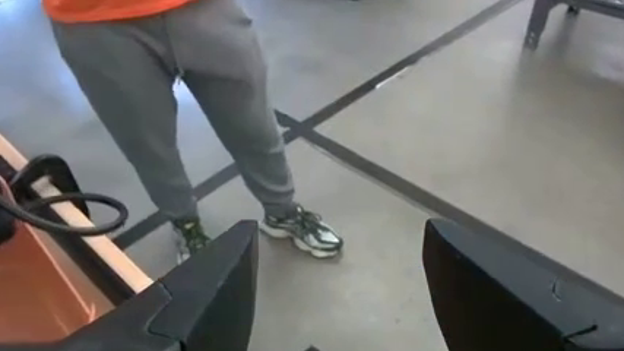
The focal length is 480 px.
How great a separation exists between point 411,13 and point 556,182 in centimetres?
161.0

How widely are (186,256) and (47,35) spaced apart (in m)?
2.104

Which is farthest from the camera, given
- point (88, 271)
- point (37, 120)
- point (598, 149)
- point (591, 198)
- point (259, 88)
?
point (37, 120)

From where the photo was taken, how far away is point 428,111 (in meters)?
2.194

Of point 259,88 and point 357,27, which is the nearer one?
point 259,88

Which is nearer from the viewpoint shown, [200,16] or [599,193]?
[200,16]

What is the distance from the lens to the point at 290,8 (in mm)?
3102

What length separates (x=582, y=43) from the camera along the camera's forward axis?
2.673m

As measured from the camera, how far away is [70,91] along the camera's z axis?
2.373 metres

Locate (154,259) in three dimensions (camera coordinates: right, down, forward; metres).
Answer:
(-0.524, 0.278, 1.576)

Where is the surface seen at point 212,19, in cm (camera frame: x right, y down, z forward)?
(-20.1, -31.6, 95.0)

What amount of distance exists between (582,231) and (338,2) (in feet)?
7.096

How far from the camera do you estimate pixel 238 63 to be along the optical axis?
1.038 m

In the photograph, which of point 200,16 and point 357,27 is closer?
point 200,16

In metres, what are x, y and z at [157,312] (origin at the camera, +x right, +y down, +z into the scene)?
(-0.021, 0.019, 0.065)

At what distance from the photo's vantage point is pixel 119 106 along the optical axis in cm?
103.5

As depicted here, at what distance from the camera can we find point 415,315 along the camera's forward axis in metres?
1.410

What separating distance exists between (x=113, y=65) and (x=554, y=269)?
4.660 feet

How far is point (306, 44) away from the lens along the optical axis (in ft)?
8.871

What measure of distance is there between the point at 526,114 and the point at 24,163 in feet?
6.814

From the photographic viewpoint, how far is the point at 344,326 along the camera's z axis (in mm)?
1385

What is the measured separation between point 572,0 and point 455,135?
3.710 feet

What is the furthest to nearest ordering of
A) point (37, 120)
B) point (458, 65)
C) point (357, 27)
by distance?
1. point (357, 27)
2. point (458, 65)
3. point (37, 120)
